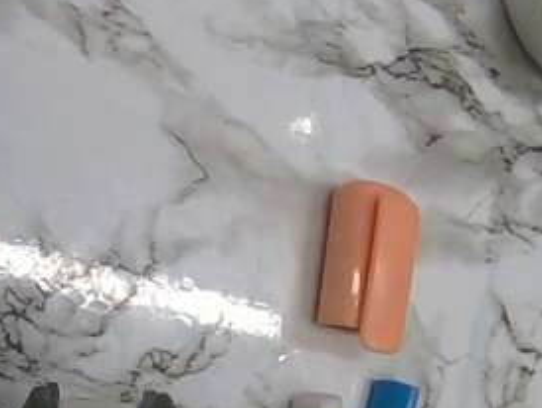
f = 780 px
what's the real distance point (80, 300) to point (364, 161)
9.6 centimetres
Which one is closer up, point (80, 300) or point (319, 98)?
point (80, 300)
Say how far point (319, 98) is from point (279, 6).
2.6 centimetres
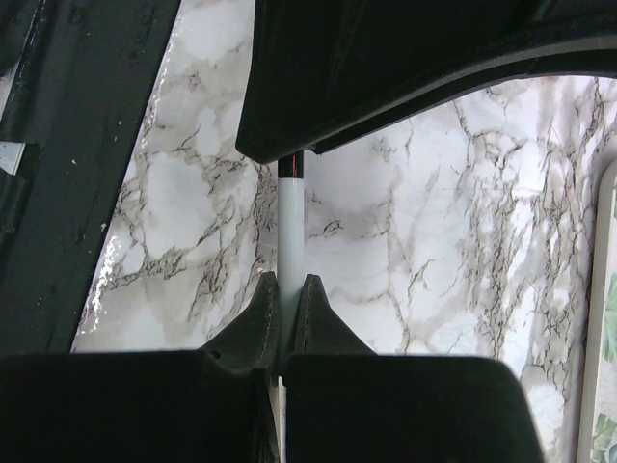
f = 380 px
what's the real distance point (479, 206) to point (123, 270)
23.4 centimetres
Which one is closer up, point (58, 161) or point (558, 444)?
point (58, 161)
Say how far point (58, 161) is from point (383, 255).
19.4 centimetres
